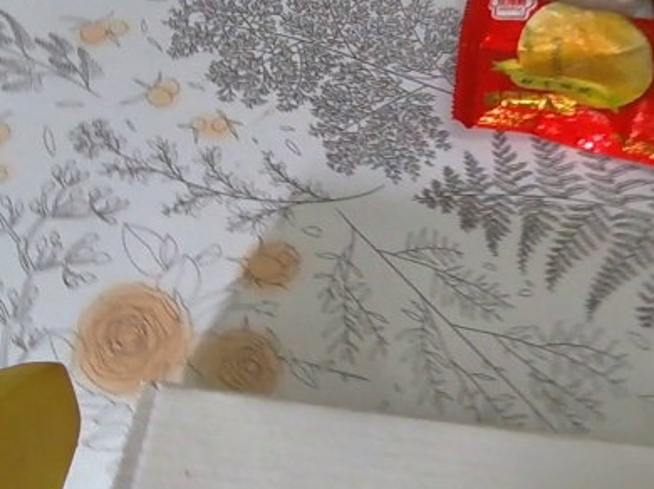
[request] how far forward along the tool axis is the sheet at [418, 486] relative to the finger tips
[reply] about 5.9cm
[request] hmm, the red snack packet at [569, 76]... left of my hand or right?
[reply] right
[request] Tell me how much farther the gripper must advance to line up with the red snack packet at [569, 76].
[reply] about 20.2cm
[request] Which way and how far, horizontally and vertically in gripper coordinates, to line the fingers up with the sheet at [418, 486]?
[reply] right 0.6cm and down 10.0cm
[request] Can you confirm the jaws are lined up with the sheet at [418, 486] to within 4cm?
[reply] no
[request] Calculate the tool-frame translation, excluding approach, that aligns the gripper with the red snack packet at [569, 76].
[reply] right 7.6cm and down 2.3cm
